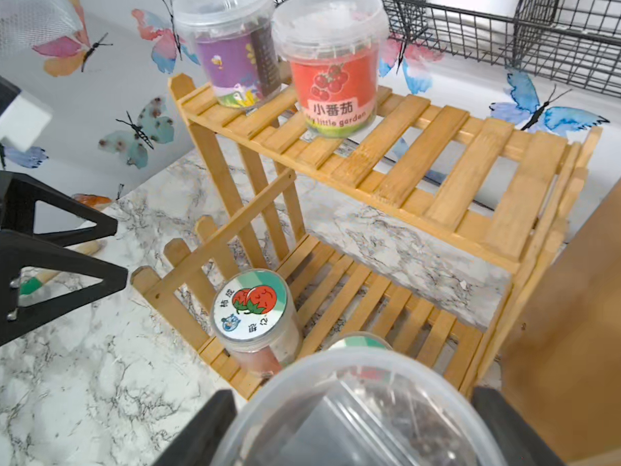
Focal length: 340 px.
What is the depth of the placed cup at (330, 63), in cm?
20.0
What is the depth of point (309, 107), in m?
0.222
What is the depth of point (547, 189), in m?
0.192
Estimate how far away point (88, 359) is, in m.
0.443
